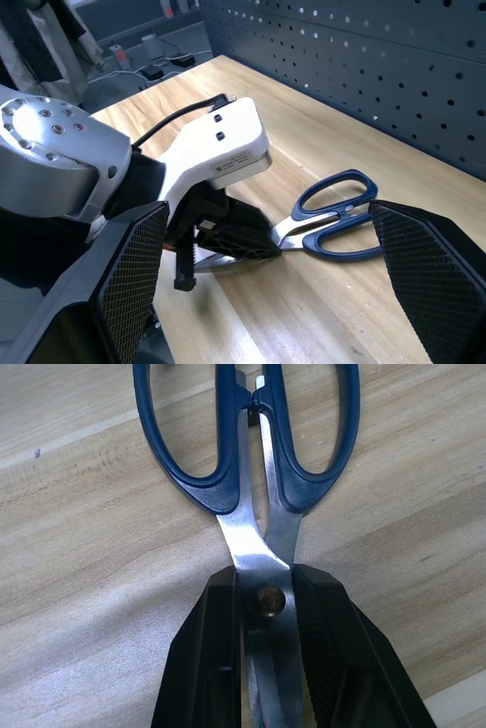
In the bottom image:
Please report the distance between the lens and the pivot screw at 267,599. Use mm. About 94 millimetres.
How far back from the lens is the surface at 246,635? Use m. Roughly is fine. Close to 0.09 metres.
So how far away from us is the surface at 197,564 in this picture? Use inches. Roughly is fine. Close to 4 inches.
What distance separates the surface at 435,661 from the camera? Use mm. 103 millimetres.
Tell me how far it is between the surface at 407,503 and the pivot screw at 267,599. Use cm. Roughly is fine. 7 centimetres
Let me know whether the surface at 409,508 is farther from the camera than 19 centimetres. No.
